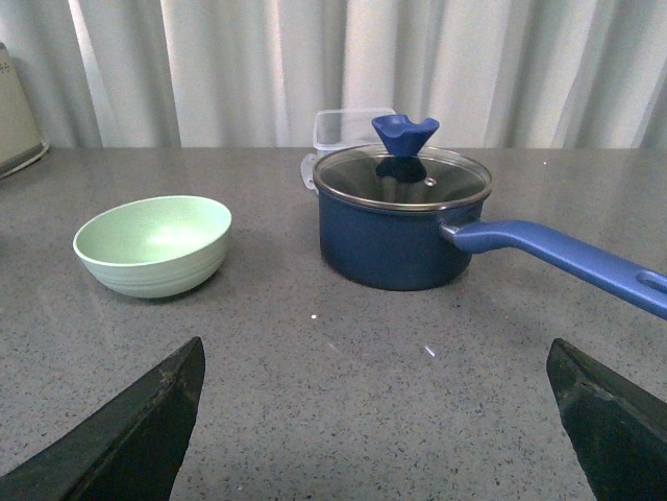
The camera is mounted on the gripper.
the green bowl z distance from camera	0.43 m
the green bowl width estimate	0.12 m
